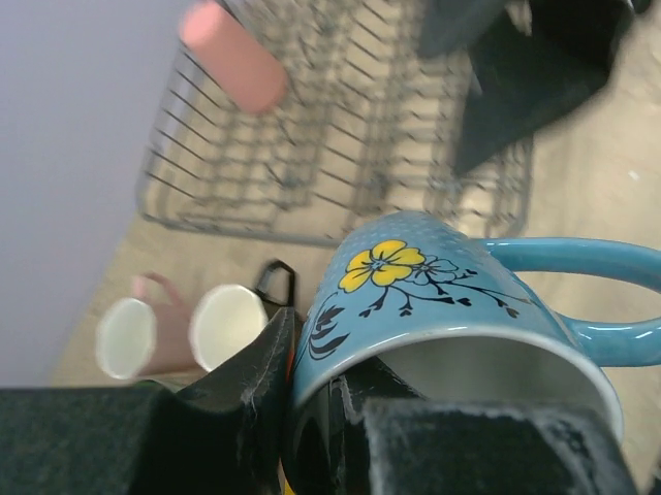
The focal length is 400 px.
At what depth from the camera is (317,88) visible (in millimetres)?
545

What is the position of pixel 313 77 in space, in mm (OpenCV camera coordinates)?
(-31, -239, 552)

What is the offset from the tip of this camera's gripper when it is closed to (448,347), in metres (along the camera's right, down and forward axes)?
(0.051, 0.012, 0.004)

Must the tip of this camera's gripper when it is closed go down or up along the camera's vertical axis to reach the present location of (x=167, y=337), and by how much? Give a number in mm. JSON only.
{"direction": "down", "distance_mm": 68}

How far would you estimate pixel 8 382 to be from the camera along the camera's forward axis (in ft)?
1.95

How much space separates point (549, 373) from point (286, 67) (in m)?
0.57

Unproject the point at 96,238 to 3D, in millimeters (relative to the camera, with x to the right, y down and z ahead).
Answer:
(-369, -19, 614)

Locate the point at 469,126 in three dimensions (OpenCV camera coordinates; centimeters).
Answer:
(6.6, -6.1, 19.6)

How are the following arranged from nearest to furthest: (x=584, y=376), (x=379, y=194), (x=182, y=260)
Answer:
(x=584, y=376) → (x=379, y=194) → (x=182, y=260)

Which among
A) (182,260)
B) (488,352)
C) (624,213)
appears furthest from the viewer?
(182,260)

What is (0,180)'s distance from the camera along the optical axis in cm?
49.1

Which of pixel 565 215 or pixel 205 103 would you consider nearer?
pixel 565 215

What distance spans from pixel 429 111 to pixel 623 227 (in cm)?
23.4

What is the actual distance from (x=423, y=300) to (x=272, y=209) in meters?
0.45

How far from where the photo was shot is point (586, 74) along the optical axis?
0.18 m

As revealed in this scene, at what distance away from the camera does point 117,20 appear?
1.711 feet

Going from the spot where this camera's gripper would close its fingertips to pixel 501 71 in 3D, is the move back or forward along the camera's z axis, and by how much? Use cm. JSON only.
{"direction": "forward", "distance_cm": 4.8}

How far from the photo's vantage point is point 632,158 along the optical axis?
37.3 cm

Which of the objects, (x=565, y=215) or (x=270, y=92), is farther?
(x=270, y=92)

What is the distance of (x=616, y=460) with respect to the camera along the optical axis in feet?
0.10

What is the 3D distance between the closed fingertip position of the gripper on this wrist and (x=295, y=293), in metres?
0.29

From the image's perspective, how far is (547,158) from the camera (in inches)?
15.91

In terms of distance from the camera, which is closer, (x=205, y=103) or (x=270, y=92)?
(x=270, y=92)

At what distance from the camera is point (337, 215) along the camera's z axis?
1.591ft

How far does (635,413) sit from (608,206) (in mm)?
181

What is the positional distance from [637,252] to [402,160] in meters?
0.36

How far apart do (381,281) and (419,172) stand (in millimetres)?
374
